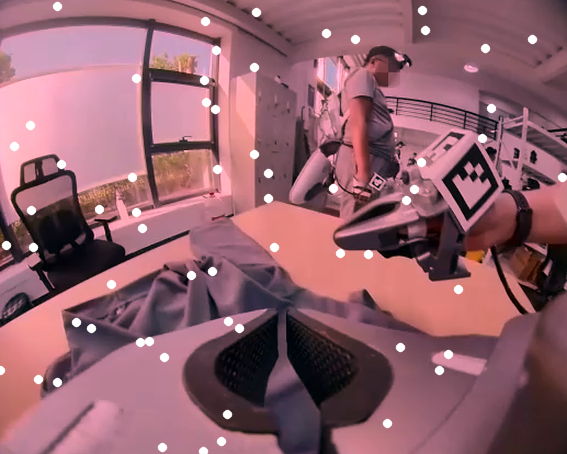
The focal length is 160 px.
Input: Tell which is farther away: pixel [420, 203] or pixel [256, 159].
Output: pixel [256, 159]
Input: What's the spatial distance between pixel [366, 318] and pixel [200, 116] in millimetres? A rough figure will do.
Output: 2378
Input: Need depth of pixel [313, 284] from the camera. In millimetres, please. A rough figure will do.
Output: 294
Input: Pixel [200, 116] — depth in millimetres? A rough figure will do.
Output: 1673
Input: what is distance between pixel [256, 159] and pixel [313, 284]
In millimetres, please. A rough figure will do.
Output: 1675
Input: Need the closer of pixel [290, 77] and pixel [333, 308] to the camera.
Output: pixel [333, 308]
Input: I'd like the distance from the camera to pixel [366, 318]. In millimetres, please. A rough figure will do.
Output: 195
